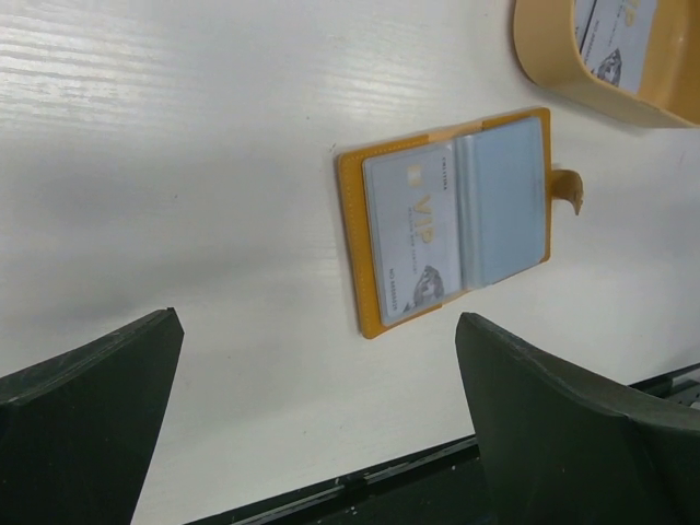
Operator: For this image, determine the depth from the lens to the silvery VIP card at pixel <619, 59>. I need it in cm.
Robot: 28.0
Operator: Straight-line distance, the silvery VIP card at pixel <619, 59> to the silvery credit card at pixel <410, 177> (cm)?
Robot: 15.3
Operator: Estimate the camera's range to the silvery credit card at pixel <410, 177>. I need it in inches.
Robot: 9.9
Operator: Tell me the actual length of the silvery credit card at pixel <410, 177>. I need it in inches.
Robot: 3.6
